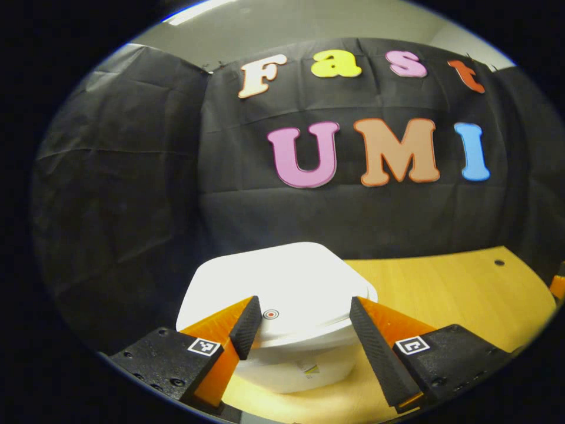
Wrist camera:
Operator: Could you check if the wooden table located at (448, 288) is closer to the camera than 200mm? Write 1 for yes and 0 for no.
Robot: 0
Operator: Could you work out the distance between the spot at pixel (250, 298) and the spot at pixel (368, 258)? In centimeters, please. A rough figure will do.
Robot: I'd say 74cm.
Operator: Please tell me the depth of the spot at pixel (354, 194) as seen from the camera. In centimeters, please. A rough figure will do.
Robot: Approximately 70cm.
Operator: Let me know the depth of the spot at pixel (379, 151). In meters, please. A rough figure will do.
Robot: Approximately 0.61m.
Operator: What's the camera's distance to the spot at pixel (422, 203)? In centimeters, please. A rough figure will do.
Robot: The spot at pixel (422, 203) sits about 59cm away.
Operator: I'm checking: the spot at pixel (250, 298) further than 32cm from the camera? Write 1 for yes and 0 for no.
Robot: 0
